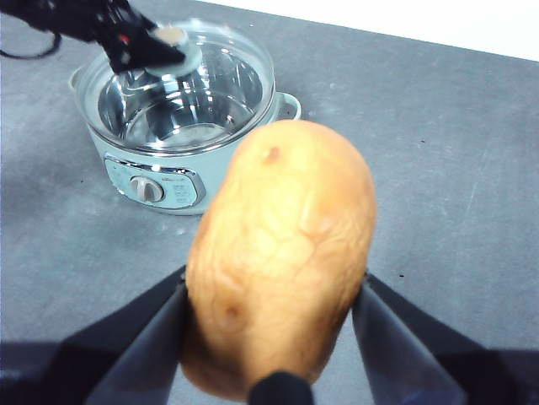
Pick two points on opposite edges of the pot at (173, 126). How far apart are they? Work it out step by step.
Real size: about 24.8 cm
Opposite edges: (105, 162), (271, 58)
Size in pixels = sqrt((271 - 105)^2 + (162 - 58)^2) = 196 px
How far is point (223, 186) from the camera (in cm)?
10.9
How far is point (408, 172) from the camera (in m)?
0.571
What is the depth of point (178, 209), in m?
0.479
